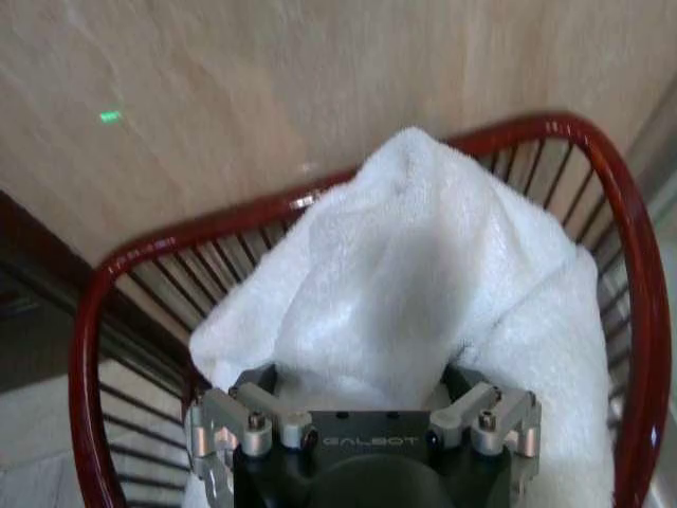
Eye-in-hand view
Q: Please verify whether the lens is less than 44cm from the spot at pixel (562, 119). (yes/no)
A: Yes.
